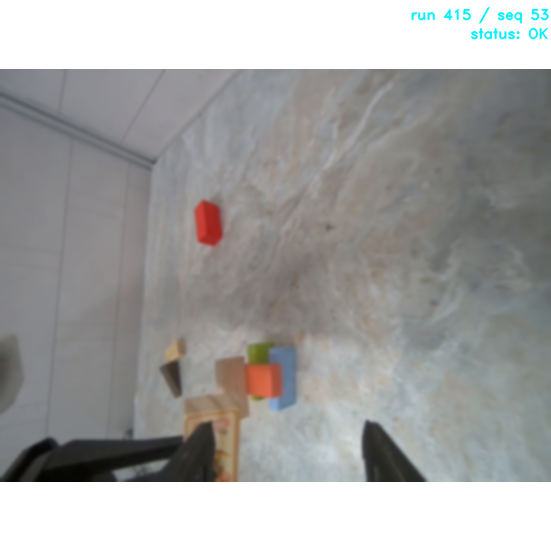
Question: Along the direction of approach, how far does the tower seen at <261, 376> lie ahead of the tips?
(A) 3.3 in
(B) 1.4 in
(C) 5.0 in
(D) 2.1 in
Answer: C

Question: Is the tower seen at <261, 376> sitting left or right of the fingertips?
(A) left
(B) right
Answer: A

